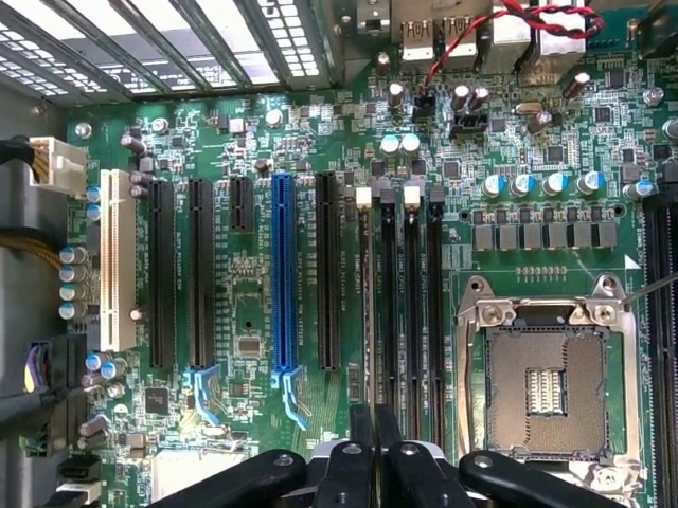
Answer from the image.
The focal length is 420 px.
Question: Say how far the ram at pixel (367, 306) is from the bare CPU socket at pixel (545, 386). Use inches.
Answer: 3.4

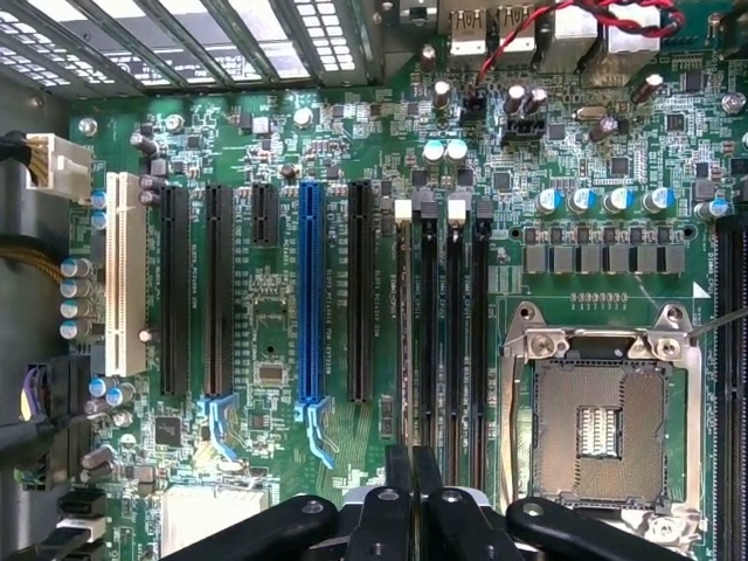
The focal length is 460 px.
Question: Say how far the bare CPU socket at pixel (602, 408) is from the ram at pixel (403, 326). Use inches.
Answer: 3.4

